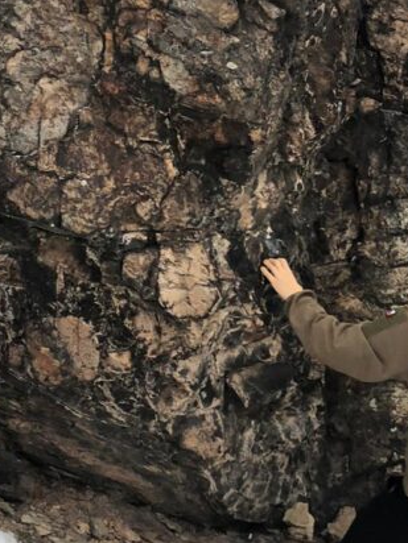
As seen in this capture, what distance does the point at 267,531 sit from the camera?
544 centimetres

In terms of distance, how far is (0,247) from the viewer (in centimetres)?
480

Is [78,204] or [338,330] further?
[78,204]

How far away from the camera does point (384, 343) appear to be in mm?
3775

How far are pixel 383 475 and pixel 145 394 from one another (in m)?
2.08

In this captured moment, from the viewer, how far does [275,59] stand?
4795 mm

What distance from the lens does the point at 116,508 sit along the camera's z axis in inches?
209

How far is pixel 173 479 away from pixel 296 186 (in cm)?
199

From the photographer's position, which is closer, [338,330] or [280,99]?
[338,330]

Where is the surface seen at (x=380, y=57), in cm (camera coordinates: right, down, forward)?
(133, -161, 594)

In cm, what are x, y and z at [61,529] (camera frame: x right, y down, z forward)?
(-86, 153, 508)

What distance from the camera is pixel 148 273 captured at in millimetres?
4700

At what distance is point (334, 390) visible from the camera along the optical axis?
19.0ft

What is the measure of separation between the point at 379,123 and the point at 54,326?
2830 millimetres

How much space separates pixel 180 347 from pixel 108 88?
156 centimetres

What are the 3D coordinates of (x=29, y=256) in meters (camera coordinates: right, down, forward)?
(-1.02, -0.10, 4.79)

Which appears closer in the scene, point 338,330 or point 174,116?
point 338,330

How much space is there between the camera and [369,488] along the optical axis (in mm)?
5934

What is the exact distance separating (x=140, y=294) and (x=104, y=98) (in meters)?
1.16

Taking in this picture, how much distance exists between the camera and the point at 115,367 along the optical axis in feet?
15.8

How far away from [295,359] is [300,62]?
6.36ft
